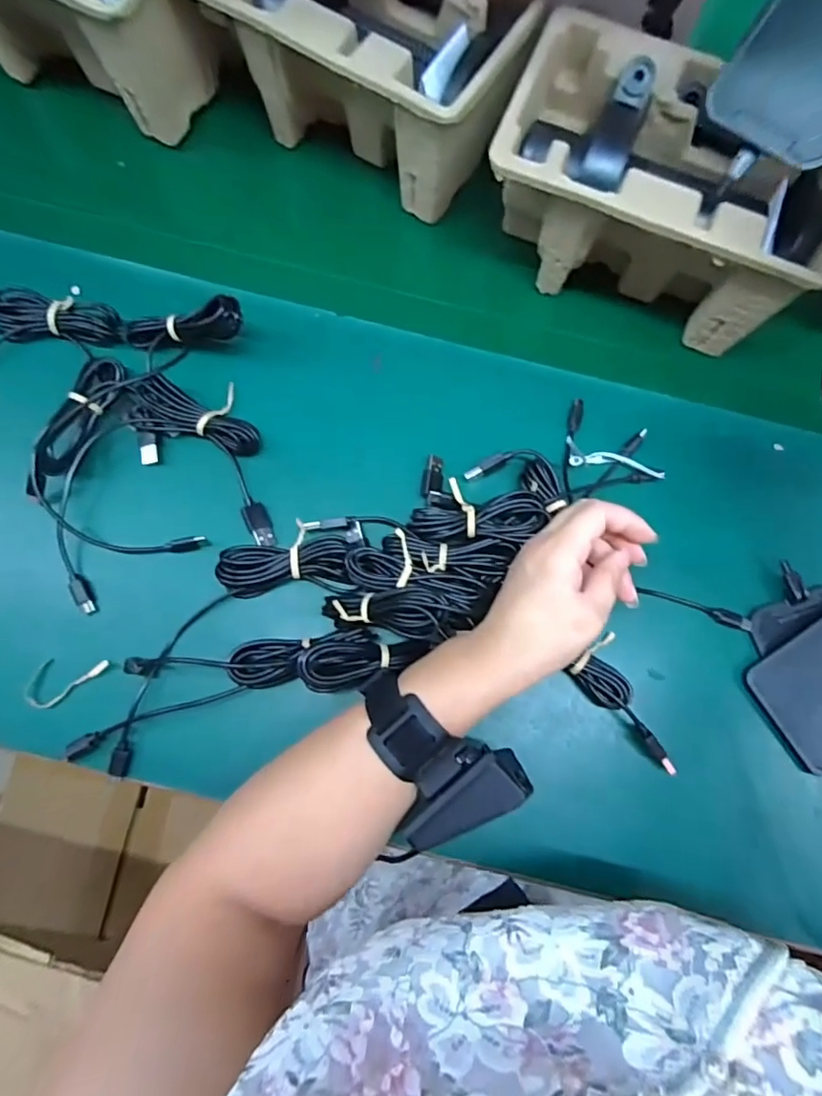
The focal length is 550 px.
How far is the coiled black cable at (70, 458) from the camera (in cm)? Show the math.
Edge pixels: (88, 356), (172, 553)
Physical size ≈ 14.1 cm
Size in the image = √((172 − 88)² + (553 − 356)²) = 214 px
Distance from the camera = focal length × physical size / size in the image = 550 × 14.1 / 214 = 36.2 cm
